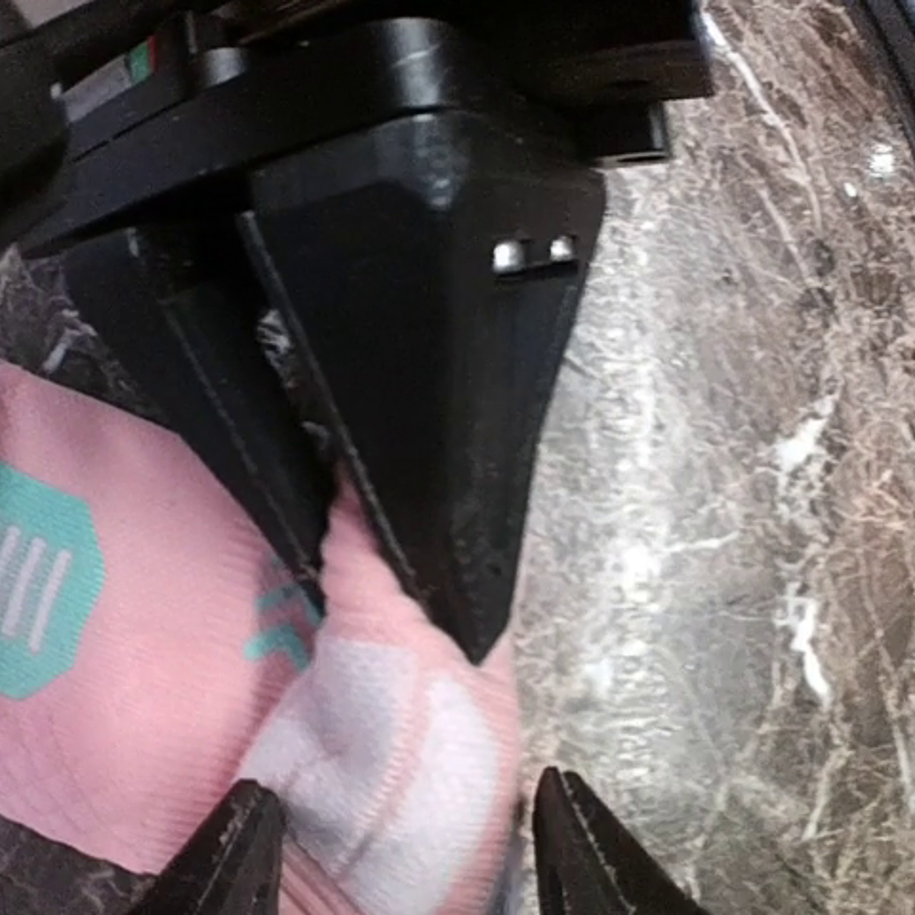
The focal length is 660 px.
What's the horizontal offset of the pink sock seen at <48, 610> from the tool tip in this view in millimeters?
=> 70 mm left
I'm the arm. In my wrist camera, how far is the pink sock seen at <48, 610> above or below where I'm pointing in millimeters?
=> 14 mm up
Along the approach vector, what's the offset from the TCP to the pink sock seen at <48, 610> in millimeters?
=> ~29 mm
